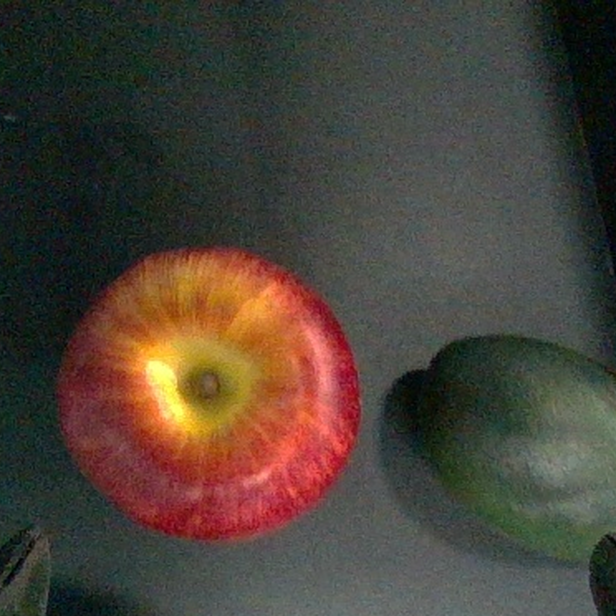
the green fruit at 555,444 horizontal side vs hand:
right
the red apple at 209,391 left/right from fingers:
left: 0.021 meters
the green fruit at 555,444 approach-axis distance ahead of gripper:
0.074 meters
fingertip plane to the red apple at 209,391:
0.062 meters
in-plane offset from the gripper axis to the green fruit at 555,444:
right: 0.071 meters, then down: 0.029 meters
